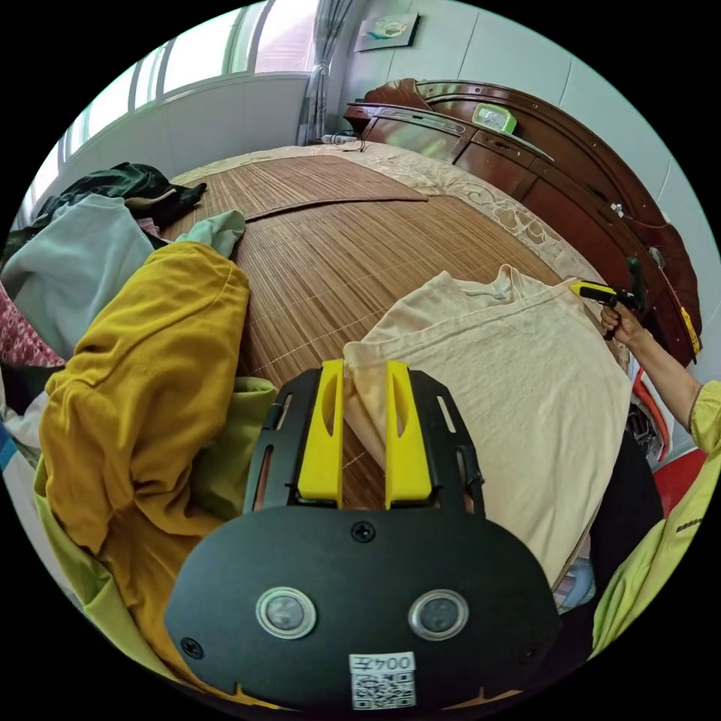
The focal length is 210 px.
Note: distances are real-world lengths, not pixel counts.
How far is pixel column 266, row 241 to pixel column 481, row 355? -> About 16.5 in, straight-line.
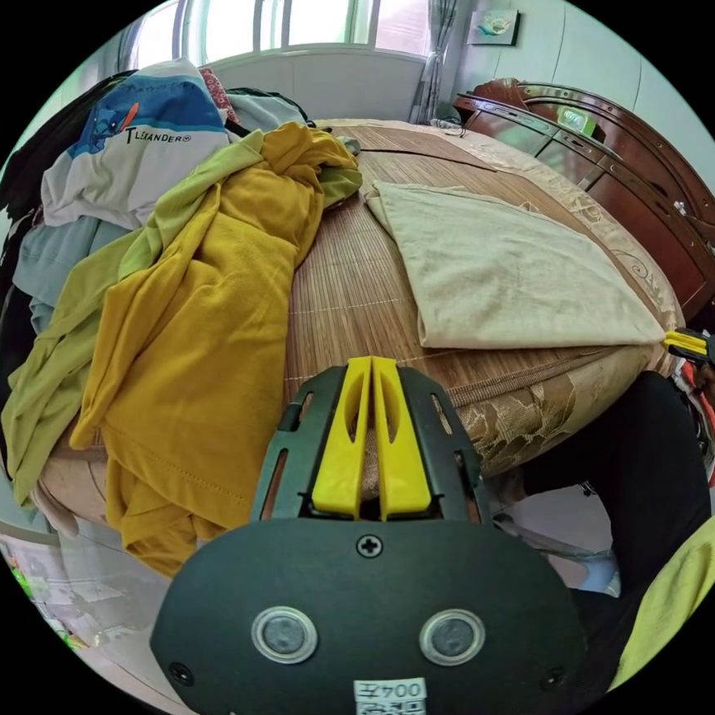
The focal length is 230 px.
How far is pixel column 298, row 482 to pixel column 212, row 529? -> About 6.7 in, straight-line.
